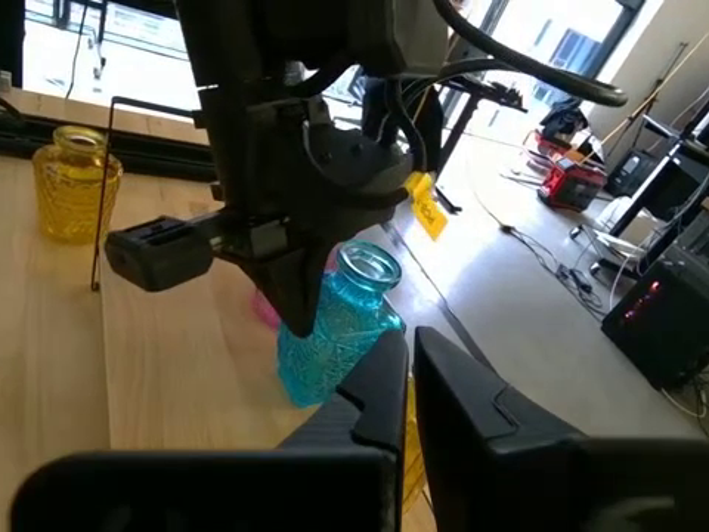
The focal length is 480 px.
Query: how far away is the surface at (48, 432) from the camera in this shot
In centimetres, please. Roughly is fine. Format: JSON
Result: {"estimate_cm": 32}
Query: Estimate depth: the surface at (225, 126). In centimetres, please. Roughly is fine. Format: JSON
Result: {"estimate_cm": 24}
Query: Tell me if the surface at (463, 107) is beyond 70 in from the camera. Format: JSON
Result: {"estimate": true}
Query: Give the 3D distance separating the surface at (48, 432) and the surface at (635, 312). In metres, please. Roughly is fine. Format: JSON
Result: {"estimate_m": 2.86}
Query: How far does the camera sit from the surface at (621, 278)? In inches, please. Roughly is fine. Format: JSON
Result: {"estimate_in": 129}
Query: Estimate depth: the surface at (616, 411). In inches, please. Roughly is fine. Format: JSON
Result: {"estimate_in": 83}
